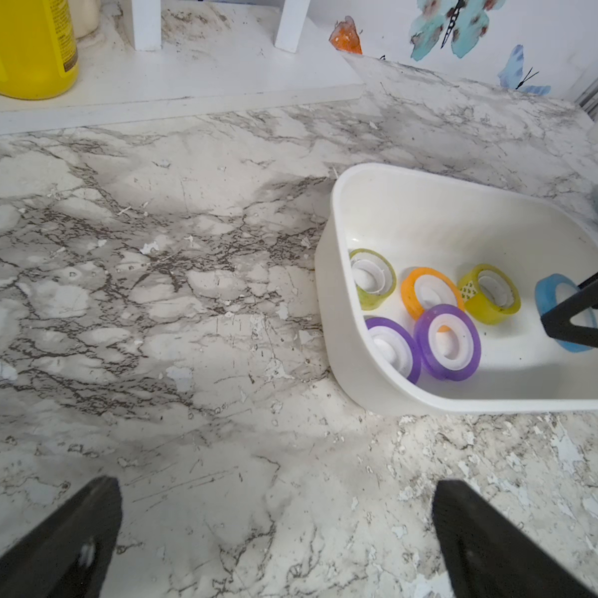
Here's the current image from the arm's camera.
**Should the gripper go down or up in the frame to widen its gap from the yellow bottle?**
down

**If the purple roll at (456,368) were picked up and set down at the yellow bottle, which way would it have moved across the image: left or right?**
left

